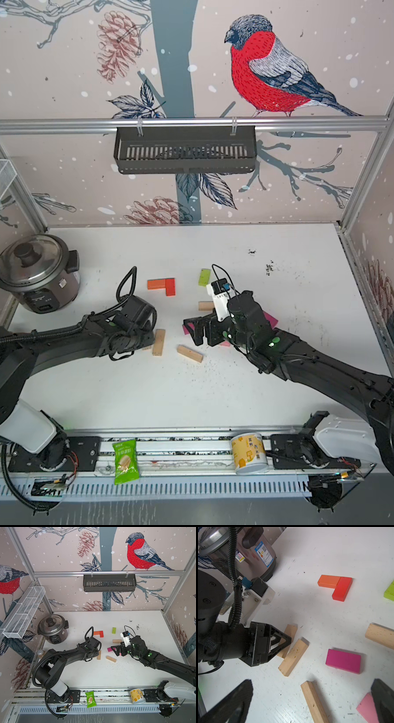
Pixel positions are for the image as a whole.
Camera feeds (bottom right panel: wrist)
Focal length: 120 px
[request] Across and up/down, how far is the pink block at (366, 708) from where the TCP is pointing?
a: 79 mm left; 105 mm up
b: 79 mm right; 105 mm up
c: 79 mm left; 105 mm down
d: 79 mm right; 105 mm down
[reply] d
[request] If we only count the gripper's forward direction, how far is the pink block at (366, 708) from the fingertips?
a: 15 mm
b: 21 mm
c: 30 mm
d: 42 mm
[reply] d
